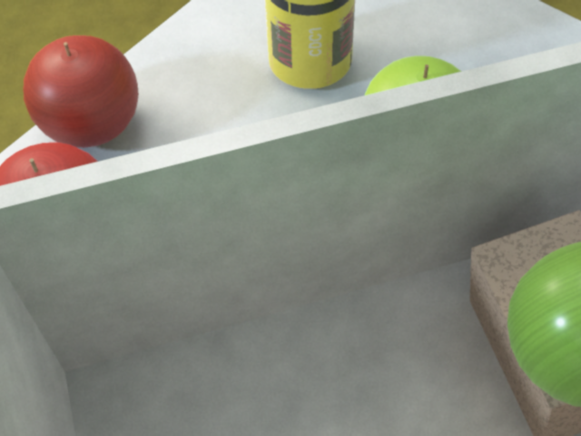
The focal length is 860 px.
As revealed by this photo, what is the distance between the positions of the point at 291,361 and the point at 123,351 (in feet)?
0.327

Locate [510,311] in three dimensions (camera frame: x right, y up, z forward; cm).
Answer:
(10.2, -4.3, 39.7)

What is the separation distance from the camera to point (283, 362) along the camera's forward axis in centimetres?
50.6

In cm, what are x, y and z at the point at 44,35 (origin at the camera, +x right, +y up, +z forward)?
(-55.6, 41.2, 193.8)

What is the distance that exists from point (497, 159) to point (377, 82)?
0.405 ft

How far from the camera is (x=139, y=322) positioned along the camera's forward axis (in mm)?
484

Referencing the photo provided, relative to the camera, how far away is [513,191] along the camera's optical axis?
48.8 centimetres

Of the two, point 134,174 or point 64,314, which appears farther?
point 64,314

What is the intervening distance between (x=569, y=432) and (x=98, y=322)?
264 mm

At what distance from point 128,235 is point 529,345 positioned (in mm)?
193

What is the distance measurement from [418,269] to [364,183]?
11.6cm

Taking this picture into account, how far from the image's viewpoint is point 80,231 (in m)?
0.398

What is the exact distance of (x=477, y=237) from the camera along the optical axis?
0.521m

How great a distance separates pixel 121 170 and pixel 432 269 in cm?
23.5

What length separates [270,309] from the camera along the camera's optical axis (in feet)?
1.700

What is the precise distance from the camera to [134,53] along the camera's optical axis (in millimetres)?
652

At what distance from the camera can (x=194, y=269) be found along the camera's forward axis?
455mm

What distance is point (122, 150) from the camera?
23.64 inches

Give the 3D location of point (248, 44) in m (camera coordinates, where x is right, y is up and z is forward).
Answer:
(-0.032, 0.132, 0.654)
